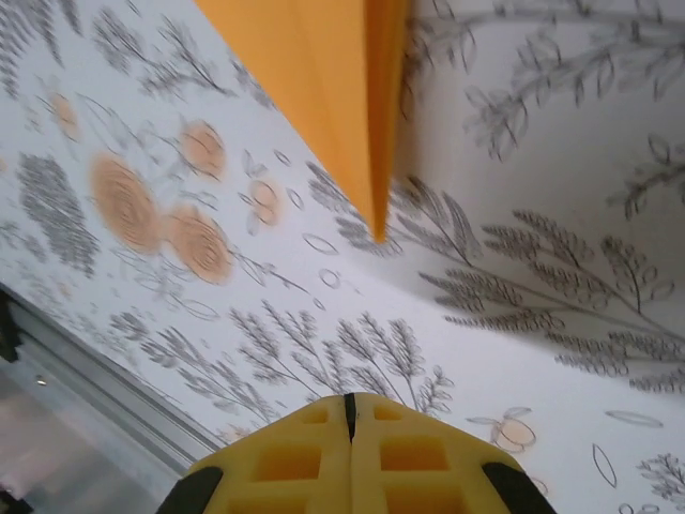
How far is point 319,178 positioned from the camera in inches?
4.50

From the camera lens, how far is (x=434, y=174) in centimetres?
9.8

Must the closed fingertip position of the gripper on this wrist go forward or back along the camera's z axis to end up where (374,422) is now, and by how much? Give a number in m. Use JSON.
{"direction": "back", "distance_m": 0.017}

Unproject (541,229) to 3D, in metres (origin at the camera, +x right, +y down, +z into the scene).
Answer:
(0.043, -0.006, 0.091)

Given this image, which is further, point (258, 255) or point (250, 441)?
point (258, 255)

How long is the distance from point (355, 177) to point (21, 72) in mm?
158

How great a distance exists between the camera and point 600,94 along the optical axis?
0.247 ft

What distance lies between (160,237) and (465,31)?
13.2cm

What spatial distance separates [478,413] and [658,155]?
8.1cm

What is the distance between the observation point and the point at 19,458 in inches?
20.07

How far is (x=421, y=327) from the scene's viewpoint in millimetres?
119

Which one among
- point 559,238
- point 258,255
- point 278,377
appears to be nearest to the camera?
point 559,238

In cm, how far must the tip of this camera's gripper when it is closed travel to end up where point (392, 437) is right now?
2.4

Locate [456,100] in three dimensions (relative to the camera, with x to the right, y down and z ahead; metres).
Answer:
(0.023, -0.033, 0.088)

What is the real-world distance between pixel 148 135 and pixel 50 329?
200 mm

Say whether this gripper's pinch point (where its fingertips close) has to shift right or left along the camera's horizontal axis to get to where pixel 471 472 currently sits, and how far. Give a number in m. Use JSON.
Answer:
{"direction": "right", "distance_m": 0.017}

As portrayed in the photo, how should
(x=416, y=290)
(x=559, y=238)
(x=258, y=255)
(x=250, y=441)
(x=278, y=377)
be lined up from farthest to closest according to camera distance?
1. (x=278, y=377)
2. (x=258, y=255)
3. (x=416, y=290)
4. (x=559, y=238)
5. (x=250, y=441)

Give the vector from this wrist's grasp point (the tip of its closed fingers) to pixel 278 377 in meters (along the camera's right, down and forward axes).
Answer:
(-0.027, 0.012, 0.071)

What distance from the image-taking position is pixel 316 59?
89mm

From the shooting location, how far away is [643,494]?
106 mm

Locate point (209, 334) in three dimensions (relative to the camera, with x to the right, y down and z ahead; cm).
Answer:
(-5.8, 3.3, 17.6)

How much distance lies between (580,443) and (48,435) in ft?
1.525

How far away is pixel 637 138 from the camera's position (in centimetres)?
7.5

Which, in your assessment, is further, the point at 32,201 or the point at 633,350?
the point at 32,201

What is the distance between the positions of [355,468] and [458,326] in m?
0.060

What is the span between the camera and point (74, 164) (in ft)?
0.567

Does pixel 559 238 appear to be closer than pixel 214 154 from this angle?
Yes
